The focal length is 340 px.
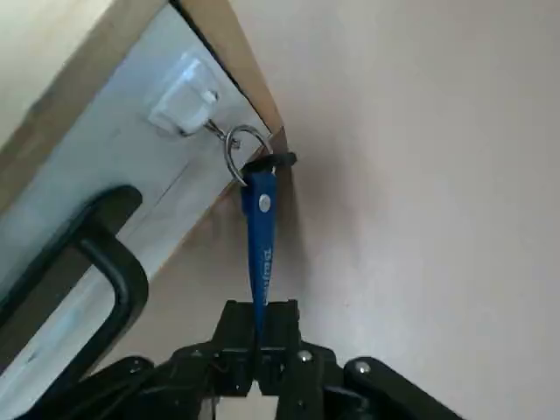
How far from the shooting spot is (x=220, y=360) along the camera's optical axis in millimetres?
106

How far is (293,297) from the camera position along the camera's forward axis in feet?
0.91

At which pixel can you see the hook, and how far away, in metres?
(217, 132), 0.146 metres

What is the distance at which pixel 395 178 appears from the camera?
26.3 cm

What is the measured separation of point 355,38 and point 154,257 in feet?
0.73

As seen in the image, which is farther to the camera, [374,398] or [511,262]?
[511,262]

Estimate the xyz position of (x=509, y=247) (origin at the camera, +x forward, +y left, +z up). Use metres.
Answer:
(0.257, -0.174, -0.026)

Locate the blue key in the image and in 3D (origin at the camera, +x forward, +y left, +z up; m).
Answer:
(261, 228), at (0.131, 0.008, -0.006)

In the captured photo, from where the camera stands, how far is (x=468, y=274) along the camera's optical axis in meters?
0.26

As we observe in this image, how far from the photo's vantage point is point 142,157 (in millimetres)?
117

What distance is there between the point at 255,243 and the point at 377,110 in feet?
0.59

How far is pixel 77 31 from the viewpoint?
6.7 cm

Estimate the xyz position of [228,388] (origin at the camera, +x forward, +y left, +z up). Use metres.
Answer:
(0.109, 0.017, -0.057)

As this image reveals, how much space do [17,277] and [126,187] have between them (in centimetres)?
4.4

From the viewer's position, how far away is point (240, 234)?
0.912ft

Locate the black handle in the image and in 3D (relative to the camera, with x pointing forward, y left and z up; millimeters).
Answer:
(126, 270), at (118, 55, -20)

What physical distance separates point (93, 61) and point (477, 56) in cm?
27.4

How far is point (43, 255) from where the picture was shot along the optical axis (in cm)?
10.9

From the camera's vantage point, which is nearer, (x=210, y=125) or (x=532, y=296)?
(x=210, y=125)

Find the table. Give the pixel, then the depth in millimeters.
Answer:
(437, 210), 262 millimeters

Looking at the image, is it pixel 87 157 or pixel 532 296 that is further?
pixel 532 296
